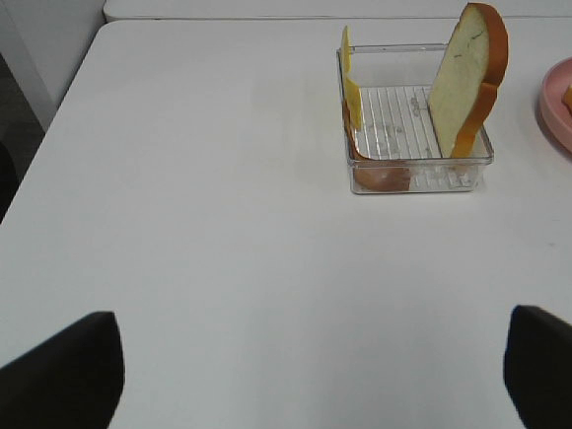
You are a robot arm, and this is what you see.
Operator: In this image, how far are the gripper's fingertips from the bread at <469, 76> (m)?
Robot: 0.392 m
